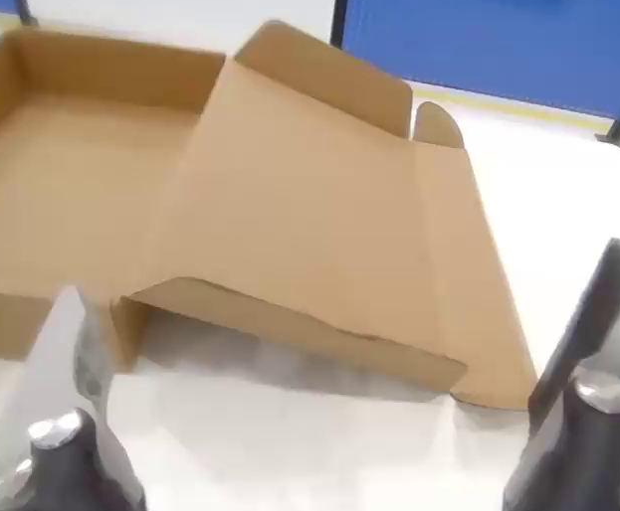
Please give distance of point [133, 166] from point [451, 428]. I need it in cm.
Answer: 34.4
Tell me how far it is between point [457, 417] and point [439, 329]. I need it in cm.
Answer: 6.1
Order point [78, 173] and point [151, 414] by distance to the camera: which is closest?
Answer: point [151, 414]
